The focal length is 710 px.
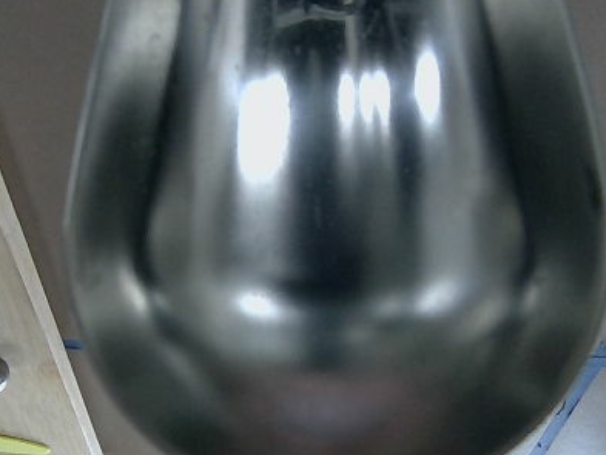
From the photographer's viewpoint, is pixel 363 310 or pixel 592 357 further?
pixel 592 357

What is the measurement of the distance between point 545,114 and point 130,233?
0.218 feet

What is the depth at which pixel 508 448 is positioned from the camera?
0.363 ft

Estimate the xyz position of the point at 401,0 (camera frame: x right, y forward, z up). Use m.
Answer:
(0.014, 0.108, 0.033)

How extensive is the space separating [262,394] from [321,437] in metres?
0.010

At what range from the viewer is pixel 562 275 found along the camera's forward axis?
0.110m

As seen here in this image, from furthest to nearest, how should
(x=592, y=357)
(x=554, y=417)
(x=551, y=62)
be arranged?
(x=554, y=417) → (x=592, y=357) → (x=551, y=62)

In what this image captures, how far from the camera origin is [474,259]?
103 millimetres

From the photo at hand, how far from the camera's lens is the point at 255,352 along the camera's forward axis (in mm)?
98

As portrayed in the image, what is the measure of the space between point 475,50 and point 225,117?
0.039 metres

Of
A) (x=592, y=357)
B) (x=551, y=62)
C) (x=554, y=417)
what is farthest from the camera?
(x=554, y=417)

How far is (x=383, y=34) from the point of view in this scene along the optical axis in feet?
0.347

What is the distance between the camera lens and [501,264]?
105 mm

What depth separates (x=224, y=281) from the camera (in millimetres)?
99

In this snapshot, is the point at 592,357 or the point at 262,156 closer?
the point at 262,156

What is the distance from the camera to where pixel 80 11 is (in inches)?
11.04

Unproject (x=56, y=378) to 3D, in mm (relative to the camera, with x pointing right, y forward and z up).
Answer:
(-156, 439, -95)

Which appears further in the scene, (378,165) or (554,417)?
(554,417)

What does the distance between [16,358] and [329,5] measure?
0.380 meters

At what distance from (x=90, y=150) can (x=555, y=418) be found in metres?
0.466

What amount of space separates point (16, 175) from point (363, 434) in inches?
11.29

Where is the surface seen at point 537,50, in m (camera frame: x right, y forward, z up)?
(0.037, 0.117, 0.028)

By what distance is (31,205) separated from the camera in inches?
13.91
